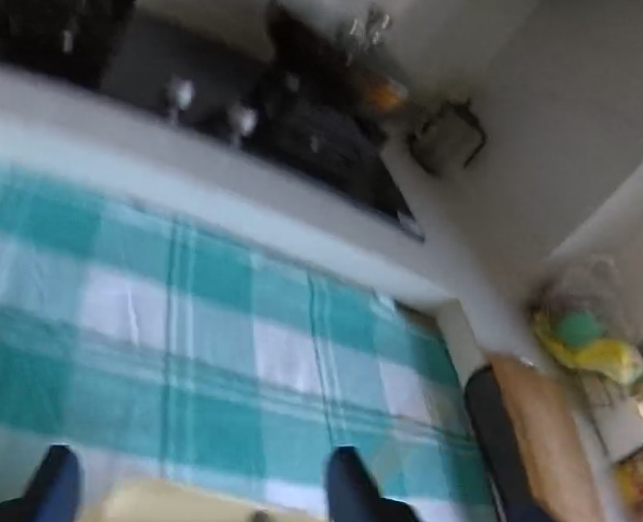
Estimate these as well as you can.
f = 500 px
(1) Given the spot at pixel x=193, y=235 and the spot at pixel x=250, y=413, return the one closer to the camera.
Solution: The spot at pixel x=250, y=413.
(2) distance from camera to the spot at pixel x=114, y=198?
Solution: 0.474m.
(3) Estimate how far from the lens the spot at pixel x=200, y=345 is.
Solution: 0.428m.
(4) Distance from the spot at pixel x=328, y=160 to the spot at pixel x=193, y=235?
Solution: 0.303m.
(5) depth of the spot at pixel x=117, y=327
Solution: 0.382m.
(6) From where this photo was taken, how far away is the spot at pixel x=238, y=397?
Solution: 0.416m.
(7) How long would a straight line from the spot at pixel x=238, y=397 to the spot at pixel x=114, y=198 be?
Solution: 0.238m.
